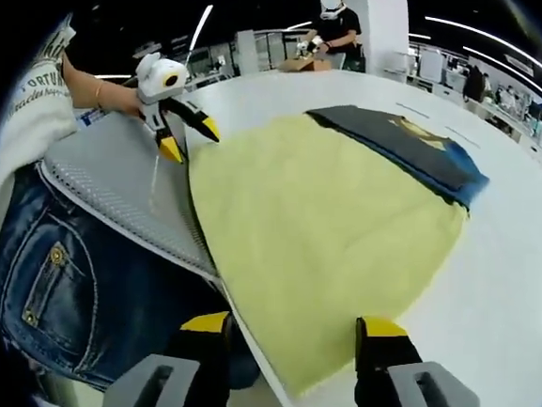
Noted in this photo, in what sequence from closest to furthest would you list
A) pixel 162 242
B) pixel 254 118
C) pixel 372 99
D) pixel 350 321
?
pixel 350 321, pixel 162 242, pixel 254 118, pixel 372 99

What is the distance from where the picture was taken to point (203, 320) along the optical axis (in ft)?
0.296

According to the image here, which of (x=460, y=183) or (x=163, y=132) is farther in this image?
(x=163, y=132)

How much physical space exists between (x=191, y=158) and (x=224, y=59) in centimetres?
581.6

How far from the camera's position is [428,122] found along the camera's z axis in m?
0.333

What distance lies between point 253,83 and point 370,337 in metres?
1.099

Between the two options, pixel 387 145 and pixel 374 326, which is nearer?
pixel 374 326

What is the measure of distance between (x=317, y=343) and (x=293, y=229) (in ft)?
0.308

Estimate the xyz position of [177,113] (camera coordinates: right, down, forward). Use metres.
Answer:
(-0.167, -0.161, 0.297)

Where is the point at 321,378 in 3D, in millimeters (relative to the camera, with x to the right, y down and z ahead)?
(27, 100, 79)

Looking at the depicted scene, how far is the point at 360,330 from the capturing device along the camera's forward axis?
8.0cm

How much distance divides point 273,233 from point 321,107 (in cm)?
37.0

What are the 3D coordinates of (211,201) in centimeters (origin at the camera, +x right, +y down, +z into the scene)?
(-6.6, -0.3, 21.5)

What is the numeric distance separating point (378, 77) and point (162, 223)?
1.329 m

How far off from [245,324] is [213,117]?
0.500m

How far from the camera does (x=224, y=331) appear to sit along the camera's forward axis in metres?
0.082

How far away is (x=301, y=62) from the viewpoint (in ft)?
3.707

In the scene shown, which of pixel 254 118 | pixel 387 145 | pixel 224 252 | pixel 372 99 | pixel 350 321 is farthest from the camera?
pixel 372 99

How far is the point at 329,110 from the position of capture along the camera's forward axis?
0.371 meters

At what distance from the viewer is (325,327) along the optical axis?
10.3 centimetres

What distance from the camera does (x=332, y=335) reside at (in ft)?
0.322

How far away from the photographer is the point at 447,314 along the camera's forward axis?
0.082m

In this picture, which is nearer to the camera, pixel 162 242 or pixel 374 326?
pixel 374 326
